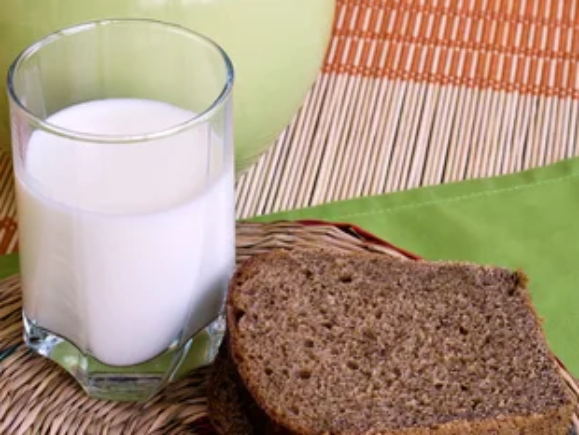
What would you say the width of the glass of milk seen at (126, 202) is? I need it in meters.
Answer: About 0.070 meters
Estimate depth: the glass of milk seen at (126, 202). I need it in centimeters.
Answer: About 76.6 centimeters
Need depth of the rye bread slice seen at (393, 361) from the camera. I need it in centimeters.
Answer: About 77.3 centimeters
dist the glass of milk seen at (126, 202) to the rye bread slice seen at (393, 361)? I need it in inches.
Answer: About 3.9 inches
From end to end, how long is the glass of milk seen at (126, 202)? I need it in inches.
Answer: About 4.8 inches
